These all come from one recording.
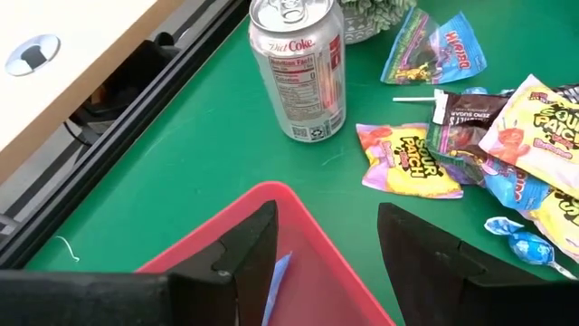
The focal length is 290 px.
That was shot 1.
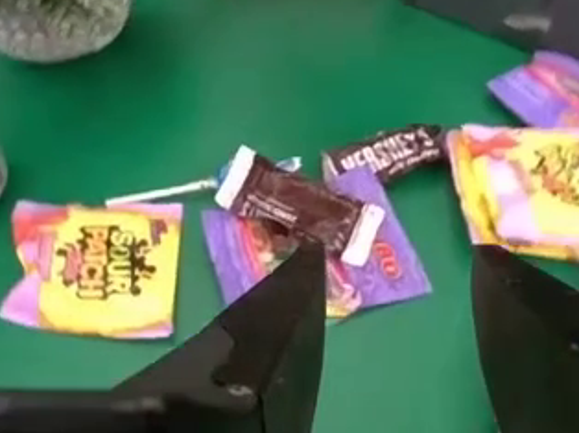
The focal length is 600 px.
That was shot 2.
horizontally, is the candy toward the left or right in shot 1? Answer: right
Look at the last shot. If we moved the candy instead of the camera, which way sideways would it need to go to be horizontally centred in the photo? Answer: right
